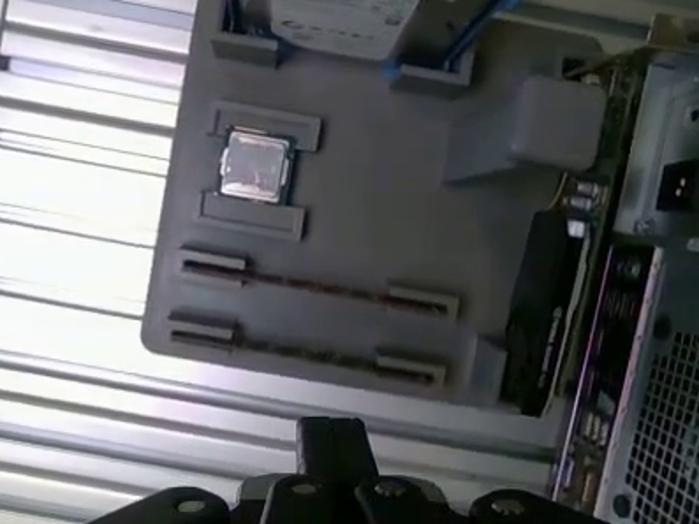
The distance between the lens and the grey plastic holder tray @ (x=395, y=203) is 0.370 m.
The range from the camera to the spot at (x=324, y=394) is 0.378 m.
The camera is separated from the thin dark ram @ (x=316, y=287) by 0.365 m.
The depth of the spot at (x=148, y=169) is 0.363 m.
